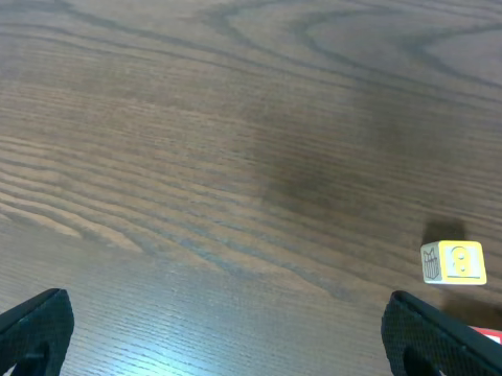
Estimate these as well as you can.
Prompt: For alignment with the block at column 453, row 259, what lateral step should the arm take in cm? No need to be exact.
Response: 16 right

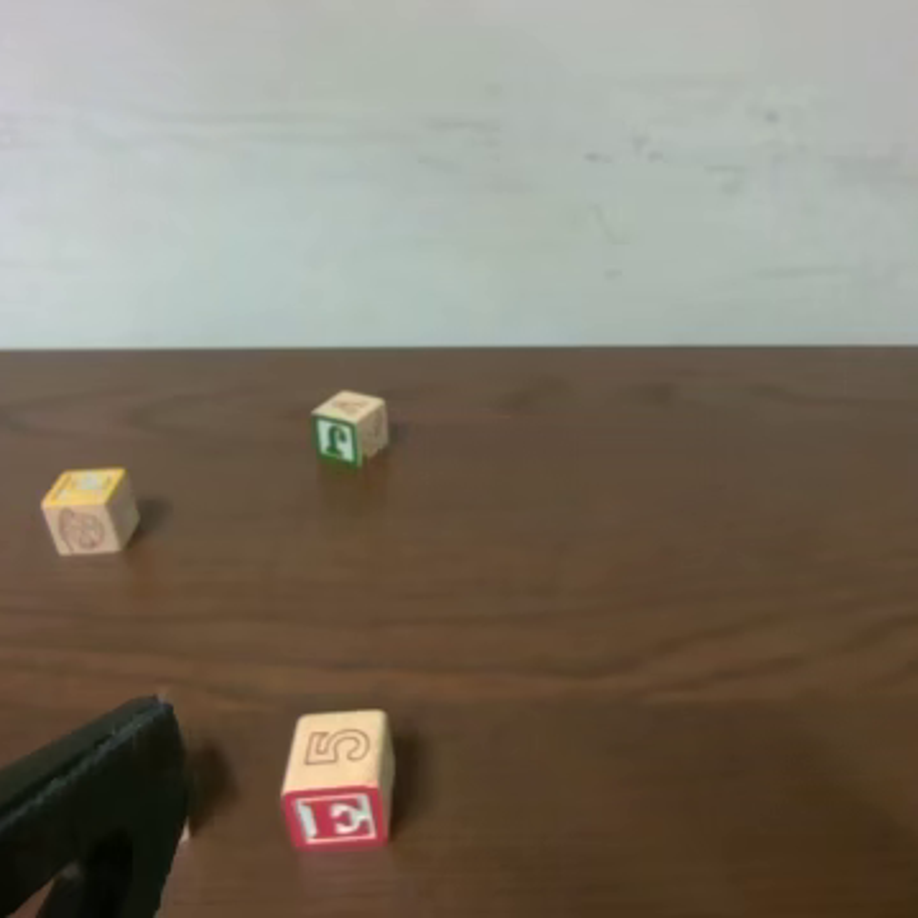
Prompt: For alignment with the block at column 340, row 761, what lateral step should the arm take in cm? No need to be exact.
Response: 7 left

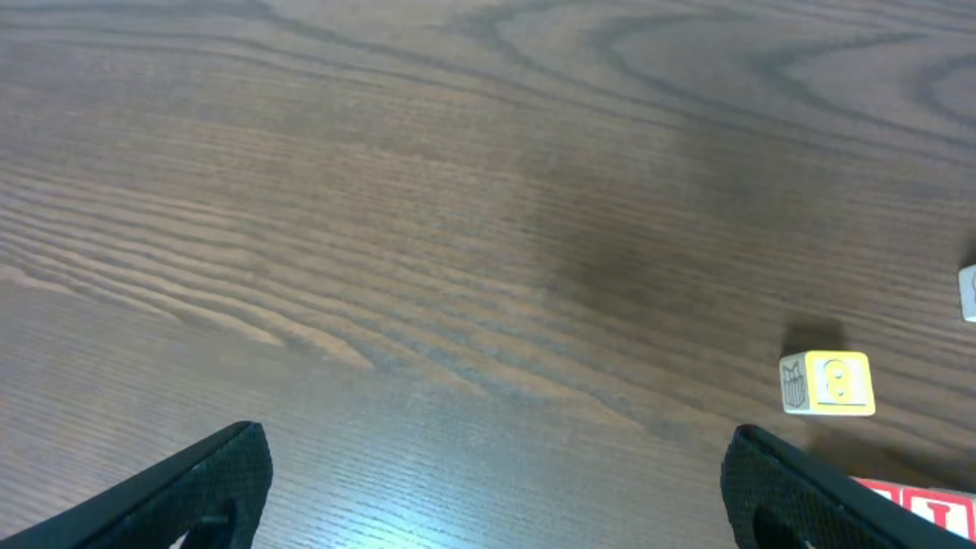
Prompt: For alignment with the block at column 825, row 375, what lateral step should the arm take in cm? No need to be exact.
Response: 16 right

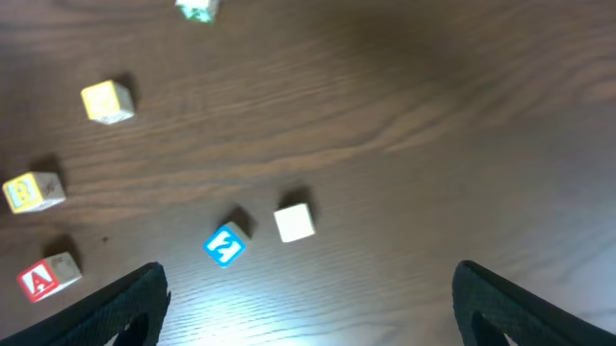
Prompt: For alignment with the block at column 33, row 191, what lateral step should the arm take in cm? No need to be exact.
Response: 26 left

